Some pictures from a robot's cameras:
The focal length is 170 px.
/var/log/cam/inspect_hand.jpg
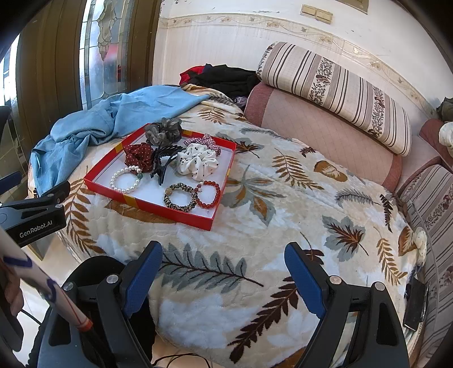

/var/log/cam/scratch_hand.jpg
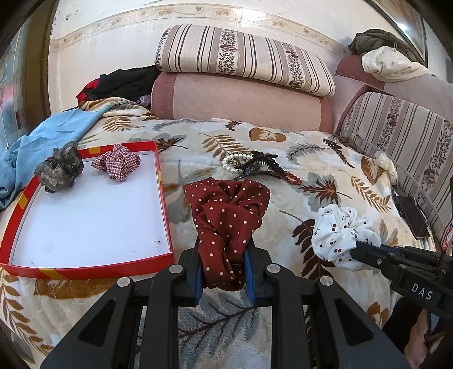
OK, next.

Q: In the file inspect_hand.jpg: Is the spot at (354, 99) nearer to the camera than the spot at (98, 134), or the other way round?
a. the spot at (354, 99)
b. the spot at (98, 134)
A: b
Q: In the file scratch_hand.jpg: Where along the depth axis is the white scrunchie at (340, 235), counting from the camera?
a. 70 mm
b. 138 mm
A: b
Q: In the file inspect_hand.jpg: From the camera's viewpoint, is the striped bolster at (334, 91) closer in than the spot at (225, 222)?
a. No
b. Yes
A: a
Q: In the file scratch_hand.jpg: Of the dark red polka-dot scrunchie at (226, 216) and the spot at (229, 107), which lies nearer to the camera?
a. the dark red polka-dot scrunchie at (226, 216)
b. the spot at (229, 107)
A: a
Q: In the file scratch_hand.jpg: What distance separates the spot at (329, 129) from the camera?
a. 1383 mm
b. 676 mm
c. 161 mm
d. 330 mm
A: b
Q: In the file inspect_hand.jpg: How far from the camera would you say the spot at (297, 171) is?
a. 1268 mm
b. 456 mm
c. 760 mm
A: b
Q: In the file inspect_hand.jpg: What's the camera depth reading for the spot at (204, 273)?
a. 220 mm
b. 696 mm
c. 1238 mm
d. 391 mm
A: a
